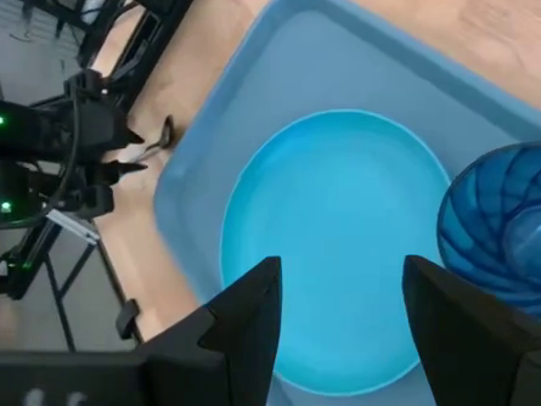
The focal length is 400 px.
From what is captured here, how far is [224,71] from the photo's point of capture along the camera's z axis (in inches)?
19.19

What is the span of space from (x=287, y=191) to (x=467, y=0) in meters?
0.238

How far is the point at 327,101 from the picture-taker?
1.320 ft

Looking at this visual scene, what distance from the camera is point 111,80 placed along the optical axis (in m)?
0.612

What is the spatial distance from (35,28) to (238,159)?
2288 mm

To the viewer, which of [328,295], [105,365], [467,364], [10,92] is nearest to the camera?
[105,365]

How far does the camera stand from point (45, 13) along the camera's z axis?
7.091 feet

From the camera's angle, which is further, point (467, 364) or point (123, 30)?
point (123, 30)

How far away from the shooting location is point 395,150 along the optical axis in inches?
13.10

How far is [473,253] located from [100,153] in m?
0.403

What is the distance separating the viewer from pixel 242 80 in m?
0.489

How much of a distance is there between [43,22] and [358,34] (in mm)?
2356

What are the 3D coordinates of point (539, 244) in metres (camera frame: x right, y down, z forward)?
(0.188, 0.029, 0.259)

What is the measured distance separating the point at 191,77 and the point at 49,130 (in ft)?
0.658

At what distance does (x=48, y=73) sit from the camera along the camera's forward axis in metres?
2.691

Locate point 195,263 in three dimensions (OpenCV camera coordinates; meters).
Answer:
(-0.090, 0.073, 0.486)

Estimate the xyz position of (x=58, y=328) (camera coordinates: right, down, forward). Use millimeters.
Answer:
(-1203, 721, 2334)

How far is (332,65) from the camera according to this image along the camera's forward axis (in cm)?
40.5

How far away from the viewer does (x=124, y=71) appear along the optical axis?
2.009ft

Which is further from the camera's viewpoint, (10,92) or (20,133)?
(10,92)

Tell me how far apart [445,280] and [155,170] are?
543mm

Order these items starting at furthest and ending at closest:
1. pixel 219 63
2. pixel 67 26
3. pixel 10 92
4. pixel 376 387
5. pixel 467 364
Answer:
pixel 10 92 → pixel 67 26 → pixel 219 63 → pixel 376 387 → pixel 467 364
